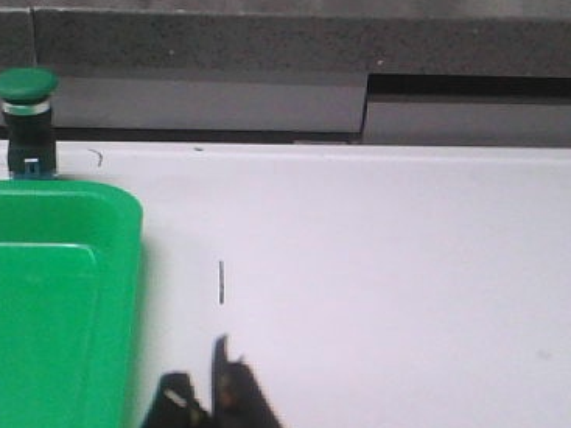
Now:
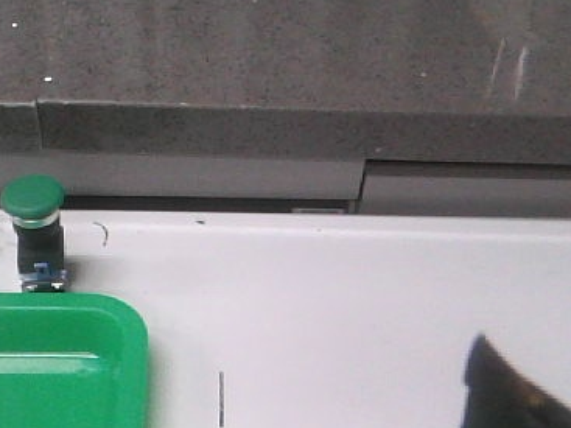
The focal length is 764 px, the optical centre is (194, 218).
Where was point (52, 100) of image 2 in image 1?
[47, 7]
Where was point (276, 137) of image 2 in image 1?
[275, 49]
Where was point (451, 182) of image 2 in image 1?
[456, 106]
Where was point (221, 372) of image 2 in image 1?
[221, 261]
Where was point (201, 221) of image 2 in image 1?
[199, 149]
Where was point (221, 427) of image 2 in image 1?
[221, 304]
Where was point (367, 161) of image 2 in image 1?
[369, 78]
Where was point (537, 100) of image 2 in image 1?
[539, 12]
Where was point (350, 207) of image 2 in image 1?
[353, 140]
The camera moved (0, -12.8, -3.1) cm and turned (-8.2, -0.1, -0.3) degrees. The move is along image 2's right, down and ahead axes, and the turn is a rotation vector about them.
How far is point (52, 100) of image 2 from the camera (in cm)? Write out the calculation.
Same point in image 1: (47, 7)
Lens distortion: small
With the camera's turn undone = (47, 7) rotated by (8.2, 0.1, 0.3) degrees = (42, -117)
Disparity in y = -117 - 100 = -217 px
Pixels from centre = -117 - 218 = -335 px
Depth = (focal length * move down - pixels from centre * move ahead) / disparity = (764 * (-12.8) - (-335) * (-3.1)) / (-217) = (-9779.2 - 1038.5) / (-217) = -10817.7 / (-217) = 49.9 cm
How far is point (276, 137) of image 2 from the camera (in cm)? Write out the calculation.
Same point in image 1: (275, 49)
Lens distortion: small
With the camera's turn undone = (275, 49) rotated by (8.2, 0.1, 0.3) degrees = (281, -70)
Disparity in y = -70 - 137 = -207 px
Pixels from centre = -70 - 218 = -288 px
Depth = (focal length * move down - pixels from centre * move ahead) / disparity = (764 * (-12.8) - (-288) * (-3.1)) / (-207) = (-9779.2 - 892.8) / (-207) = -10672 / (-207) = 51.6 cm
